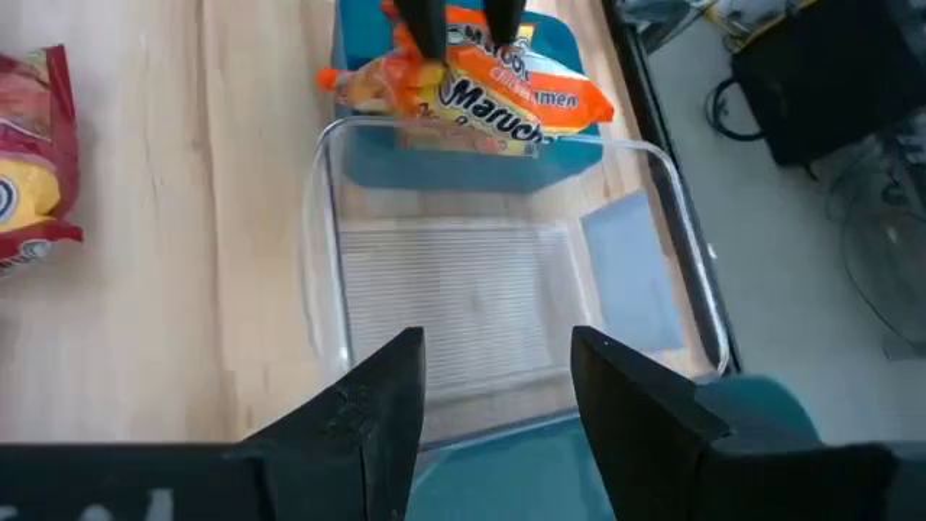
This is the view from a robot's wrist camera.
Pushing the small teal bin seen at (557, 152) to the orange packet seen at (470, 89) moves it, in depth from the camera, closer
Looking at the gripper, you'd find the small teal bin seen at (557, 152) off to the right in this shot.
